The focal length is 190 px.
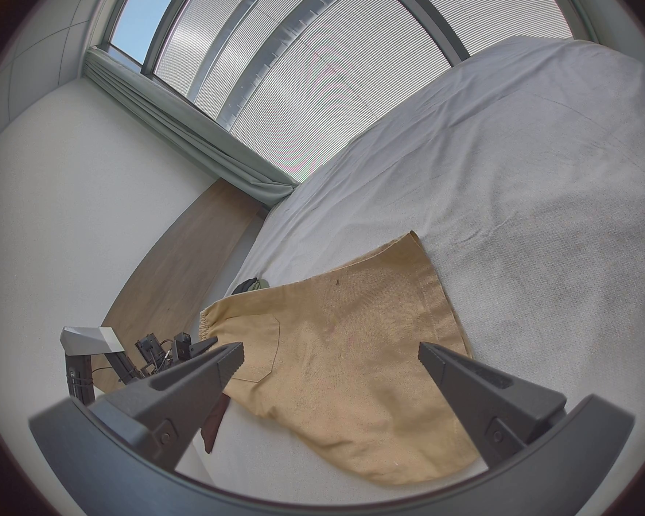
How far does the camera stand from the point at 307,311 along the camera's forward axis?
0.30m

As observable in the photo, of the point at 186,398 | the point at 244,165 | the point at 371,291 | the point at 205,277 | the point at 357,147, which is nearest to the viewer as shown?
the point at 186,398

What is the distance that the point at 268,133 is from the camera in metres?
1.07

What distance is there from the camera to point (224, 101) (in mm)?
935

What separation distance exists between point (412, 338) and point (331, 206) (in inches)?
17.76

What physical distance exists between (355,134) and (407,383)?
1253 millimetres

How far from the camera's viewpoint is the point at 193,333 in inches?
31.66

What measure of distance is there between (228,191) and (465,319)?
1.50m

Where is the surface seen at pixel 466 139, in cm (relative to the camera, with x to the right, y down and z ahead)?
(26.7, -21.7, 25.6)

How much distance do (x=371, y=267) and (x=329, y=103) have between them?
3.729ft

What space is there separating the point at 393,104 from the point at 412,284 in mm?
1173

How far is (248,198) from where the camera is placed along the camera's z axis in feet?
4.46

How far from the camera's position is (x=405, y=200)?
0.31 m

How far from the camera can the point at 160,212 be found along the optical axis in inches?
35.83

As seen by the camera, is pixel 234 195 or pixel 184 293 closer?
pixel 184 293

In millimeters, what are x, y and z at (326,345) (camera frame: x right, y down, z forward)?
(6, 124, 256)

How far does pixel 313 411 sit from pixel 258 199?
52.82 inches

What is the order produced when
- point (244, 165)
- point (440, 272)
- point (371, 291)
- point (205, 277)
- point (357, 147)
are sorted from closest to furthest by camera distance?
1. point (440, 272)
2. point (371, 291)
3. point (357, 147)
4. point (205, 277)
5. point (244, 165)

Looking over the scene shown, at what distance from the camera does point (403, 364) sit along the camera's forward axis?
0.17m

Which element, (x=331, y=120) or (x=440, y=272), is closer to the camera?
(x=440, y=272)

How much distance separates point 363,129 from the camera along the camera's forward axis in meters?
1.00

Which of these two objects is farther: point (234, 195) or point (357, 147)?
point (234, 195)

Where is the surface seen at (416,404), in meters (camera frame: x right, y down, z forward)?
(0.083, 0.133, 0.134)
